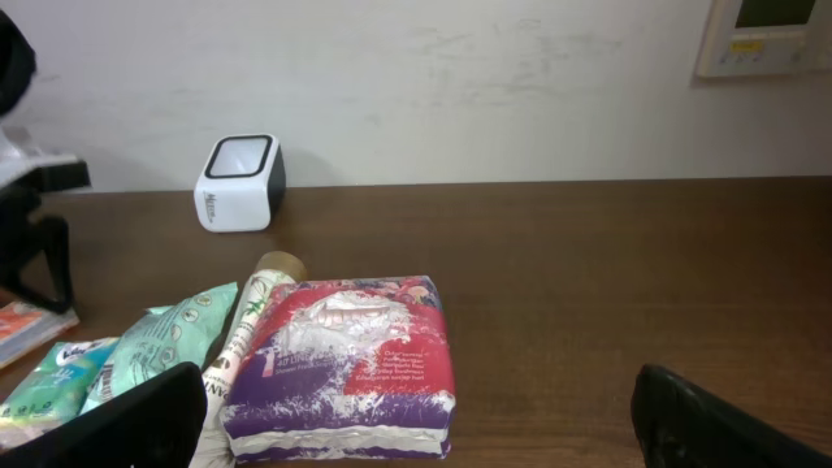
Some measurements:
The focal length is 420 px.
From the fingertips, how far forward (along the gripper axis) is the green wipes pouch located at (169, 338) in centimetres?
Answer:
about 16.4cm
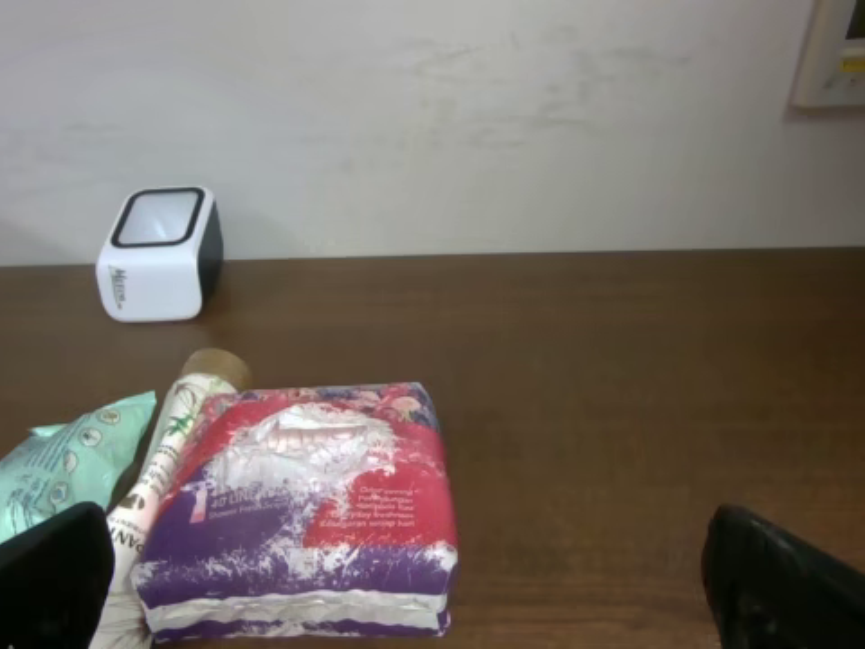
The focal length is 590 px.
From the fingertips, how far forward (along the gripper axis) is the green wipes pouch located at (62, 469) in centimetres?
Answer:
about 16.4cm
